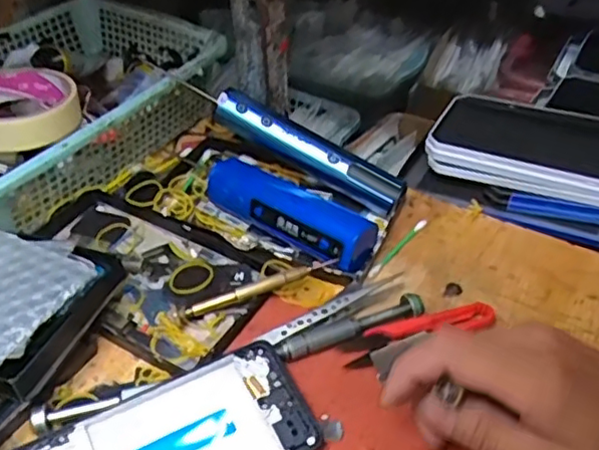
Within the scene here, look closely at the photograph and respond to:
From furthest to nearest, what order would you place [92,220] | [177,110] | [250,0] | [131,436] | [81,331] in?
[177,110]
[92,220]
[250,0]
[81,331]
[131,436]

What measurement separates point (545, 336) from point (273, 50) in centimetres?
27.8

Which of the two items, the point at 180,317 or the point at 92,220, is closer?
the point at 180,317

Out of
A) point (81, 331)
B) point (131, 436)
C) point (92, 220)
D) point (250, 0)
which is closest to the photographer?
point (131, 436)

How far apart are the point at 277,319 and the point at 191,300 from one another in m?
0.058

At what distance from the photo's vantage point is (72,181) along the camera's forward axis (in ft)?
1.513

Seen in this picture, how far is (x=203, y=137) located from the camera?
549 mm

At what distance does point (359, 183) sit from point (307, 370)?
0.489 ft

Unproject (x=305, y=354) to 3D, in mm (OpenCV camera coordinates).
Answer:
(4, 76, 375)

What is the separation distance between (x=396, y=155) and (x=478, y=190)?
20.1 centimetres

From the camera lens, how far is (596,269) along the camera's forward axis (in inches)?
16.75

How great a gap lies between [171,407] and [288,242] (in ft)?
0.480

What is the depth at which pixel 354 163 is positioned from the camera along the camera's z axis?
1.500 feet

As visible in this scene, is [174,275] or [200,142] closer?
[174,275]

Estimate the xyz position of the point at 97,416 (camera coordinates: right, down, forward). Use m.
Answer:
(-0.108, 0.102, 0.339)

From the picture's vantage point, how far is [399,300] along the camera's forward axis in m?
0.405

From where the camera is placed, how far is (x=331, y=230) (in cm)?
41.0

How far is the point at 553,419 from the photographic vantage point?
27.2 cm

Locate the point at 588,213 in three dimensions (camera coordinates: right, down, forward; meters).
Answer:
(0.208, -0.008, 0.458)

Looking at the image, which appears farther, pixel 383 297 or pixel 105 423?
pixel 383 297

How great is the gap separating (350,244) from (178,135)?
0.213 meters

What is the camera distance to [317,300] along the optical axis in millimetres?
420

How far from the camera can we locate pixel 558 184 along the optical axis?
1.508 ft
